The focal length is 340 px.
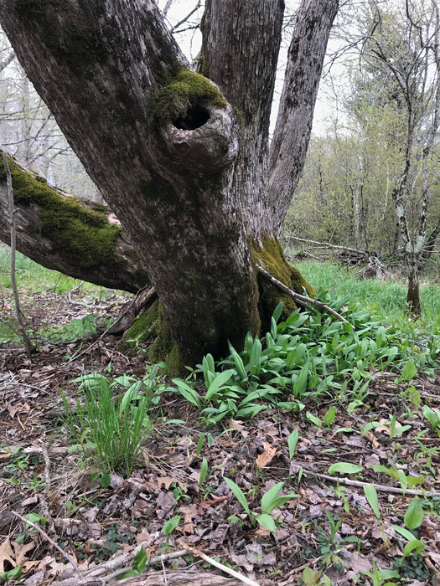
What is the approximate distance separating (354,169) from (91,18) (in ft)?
38.2

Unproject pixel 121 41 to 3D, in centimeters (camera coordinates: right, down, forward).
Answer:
(-49, -125, 170)

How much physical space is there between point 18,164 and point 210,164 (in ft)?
7.99

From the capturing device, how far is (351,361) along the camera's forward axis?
269 cm

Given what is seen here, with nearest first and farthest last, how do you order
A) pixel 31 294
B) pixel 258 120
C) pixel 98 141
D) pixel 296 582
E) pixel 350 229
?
pixel 296 582 < pixel 98 141 < pixel 258 120 < pixel 31 294 < pixel 350 229

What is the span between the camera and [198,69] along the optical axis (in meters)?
2.95

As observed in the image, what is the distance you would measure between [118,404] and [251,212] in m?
2.06

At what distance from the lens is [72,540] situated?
1.39m

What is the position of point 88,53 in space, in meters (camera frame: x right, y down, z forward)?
(-0.63, -1.16, 1.66)

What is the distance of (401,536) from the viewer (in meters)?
1.39

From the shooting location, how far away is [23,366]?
2992 mm

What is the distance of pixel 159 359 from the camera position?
2.92 meters

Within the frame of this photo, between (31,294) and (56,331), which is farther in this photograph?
(31,294)

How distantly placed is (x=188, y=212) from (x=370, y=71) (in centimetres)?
1179

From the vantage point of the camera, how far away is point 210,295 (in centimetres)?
248

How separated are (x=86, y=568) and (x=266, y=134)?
314cm

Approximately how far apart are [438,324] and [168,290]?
2.99 m

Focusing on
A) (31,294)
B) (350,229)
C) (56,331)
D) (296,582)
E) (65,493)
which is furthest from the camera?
(350,229)

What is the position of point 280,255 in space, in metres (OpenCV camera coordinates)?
(0.62, -0.39, 3.56)

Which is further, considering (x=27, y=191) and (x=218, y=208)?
(x=27, y=191)

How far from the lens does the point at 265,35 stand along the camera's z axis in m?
2.57

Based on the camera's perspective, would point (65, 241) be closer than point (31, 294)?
Yes

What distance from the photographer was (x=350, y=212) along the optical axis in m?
12.1
